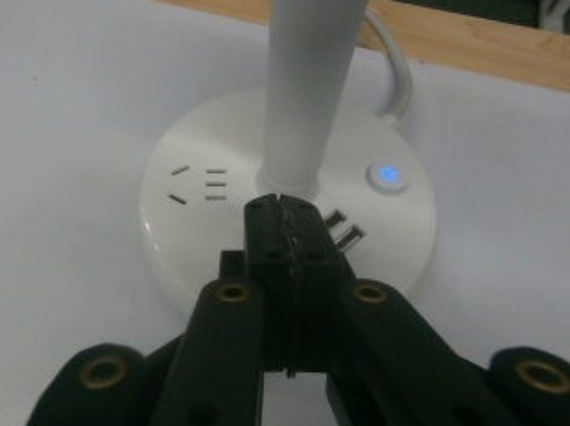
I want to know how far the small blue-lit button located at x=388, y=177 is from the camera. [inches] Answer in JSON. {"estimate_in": 6.2}
